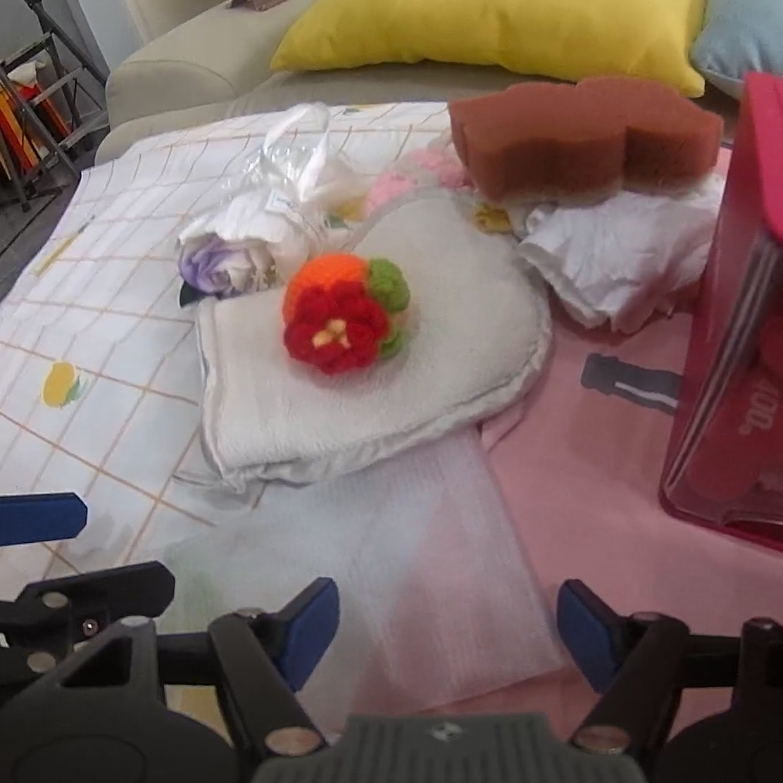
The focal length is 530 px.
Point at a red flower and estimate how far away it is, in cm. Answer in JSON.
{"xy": [337, 328], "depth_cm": 16.8}
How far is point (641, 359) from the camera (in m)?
0.209
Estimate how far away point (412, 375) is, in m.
0.191
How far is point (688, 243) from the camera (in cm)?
19.4
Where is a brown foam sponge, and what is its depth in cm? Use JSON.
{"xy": [529, 141], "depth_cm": 17.6}
